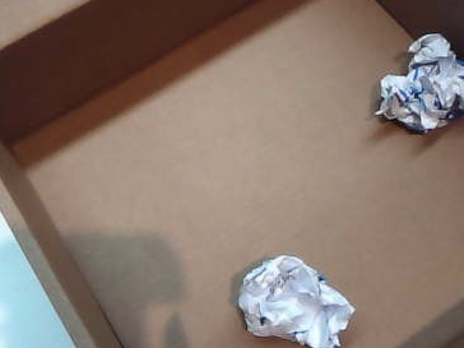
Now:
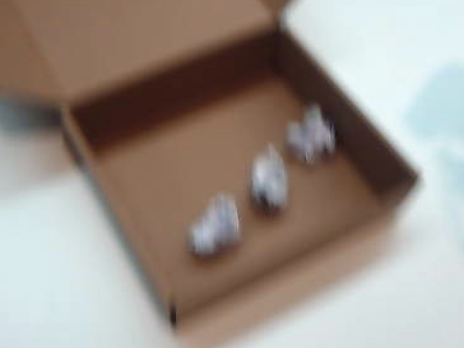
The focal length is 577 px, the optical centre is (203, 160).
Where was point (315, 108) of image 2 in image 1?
[424, 28]
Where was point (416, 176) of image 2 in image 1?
out of view
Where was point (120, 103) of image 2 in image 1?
[58, 62]
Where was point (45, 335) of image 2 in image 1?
out of view
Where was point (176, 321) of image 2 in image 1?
out of view
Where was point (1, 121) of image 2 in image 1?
out of view
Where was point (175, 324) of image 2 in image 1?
out of view
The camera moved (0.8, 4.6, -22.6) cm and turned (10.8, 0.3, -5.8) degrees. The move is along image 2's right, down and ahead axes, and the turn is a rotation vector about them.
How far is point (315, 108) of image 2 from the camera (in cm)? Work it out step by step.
Same point in image 1: (424, 28)
Lens distortion: small
Corrected for the turn = (424, 28) rotated by (-10.8, -0.3, 5.8) degrees = (422, 161)
Shift in x = 422 - 315 = 107 px
Pixels from centre = 422 - 203 = 219 px
Depth = (focal length * move right - pixels from centre * move ahead) / shift = (577 * 0.8 - 219 * (-22.6)) / 107 = (461.6 - (-4949.4)) / 107 = 5411 / 107 = 50.6 cm
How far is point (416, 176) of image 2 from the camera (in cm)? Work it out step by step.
Same point in image 1: out of view, so can't triangulate
Estimated depth: about 41.6 cm
